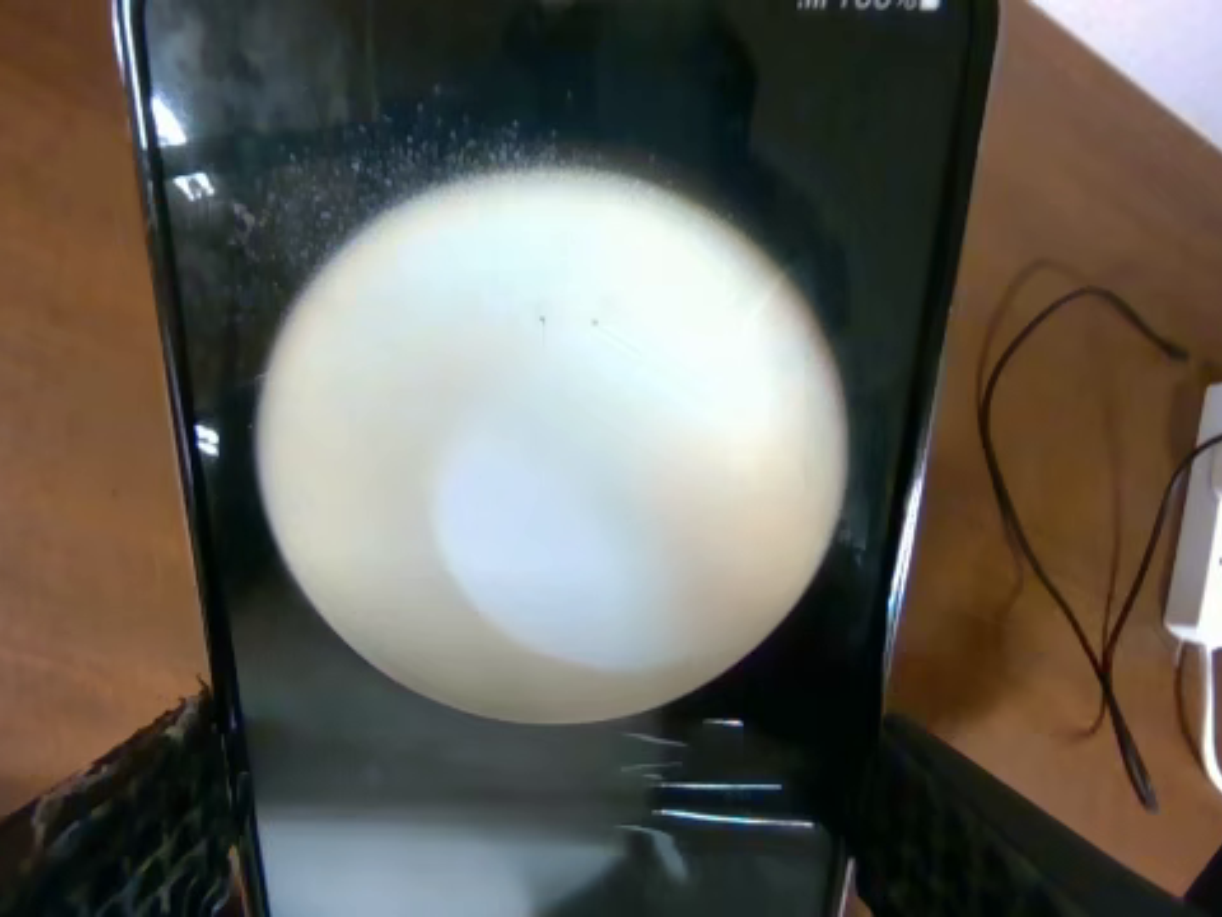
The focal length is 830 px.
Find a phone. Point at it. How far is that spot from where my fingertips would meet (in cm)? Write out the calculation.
Where the fingertips would meet: pixel (553, 752), depth: about 9.5 cm
Phone: pixel (782, 113), depth: about 7.9 cm
Forward = object depth - fingertip depth = 7.9 - 9.5 = -1.6 cm
Right of the fingertips: about 2.2 cm
Down from the fingertips: about -6.7 cm
Straight-line distance = sqrt(forward^2 + right^2 + down^2) = sqrt((-1.6)^2 + 2.2^2 + (-6.7)^2) = 7.2 cm
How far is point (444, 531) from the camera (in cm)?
8.7
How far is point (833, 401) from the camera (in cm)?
8.6
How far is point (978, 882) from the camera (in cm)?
7.2
